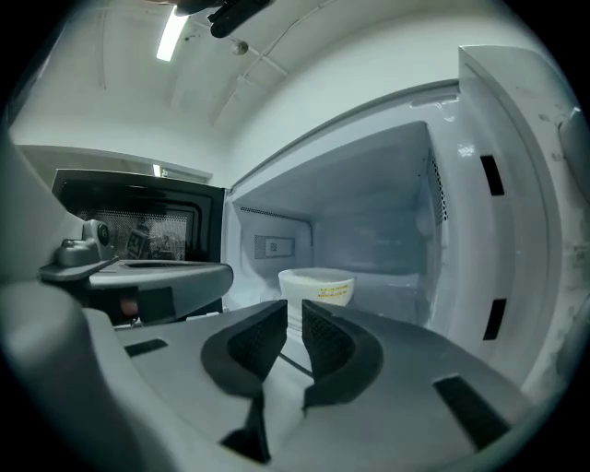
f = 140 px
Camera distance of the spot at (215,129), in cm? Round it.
197
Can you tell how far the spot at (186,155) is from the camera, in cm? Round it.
167
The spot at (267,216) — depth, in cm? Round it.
30
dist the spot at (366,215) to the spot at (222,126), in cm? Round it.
292
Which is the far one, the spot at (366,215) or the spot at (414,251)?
spot at (366,215)
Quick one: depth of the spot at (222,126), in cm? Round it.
198
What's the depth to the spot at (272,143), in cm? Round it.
117
